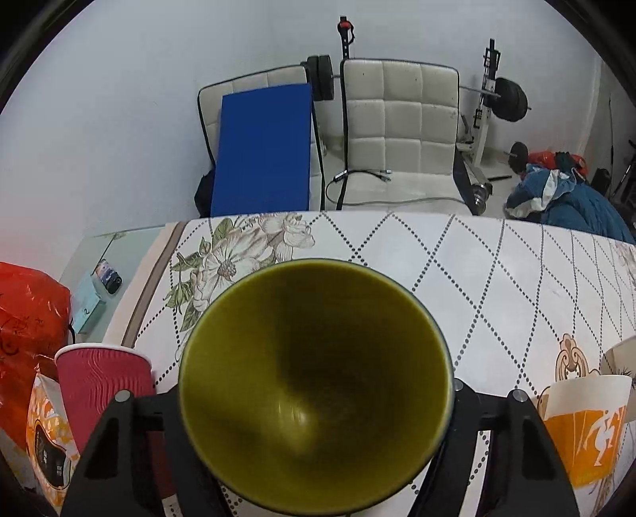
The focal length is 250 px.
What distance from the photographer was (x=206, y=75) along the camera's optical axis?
2.004 feet

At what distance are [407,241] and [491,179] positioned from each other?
184.2 centimetres

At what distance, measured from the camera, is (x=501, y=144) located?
1497 millimetres

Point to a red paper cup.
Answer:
(103, 381)

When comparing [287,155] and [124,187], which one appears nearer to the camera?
[124,187]

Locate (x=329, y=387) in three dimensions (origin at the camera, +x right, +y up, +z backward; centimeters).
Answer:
(0.5, -6.3, -11.9)

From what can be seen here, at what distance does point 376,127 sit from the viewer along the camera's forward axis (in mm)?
688

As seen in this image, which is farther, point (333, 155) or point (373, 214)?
point (333, 155)

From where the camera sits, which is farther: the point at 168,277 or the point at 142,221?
the point at 142,221

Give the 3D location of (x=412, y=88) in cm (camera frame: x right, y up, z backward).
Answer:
(29.0, 56.6, -56.9)

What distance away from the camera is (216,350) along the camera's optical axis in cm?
7.2

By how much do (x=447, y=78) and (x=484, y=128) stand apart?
3.653 feet

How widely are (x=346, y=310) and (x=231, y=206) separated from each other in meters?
0.634

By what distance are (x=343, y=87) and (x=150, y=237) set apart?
0.692m

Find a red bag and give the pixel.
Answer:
(28,318)

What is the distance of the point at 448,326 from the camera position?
157 millimetres

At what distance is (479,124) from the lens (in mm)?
1242

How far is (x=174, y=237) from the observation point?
0.832 feet

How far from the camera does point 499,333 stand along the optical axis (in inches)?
5.71
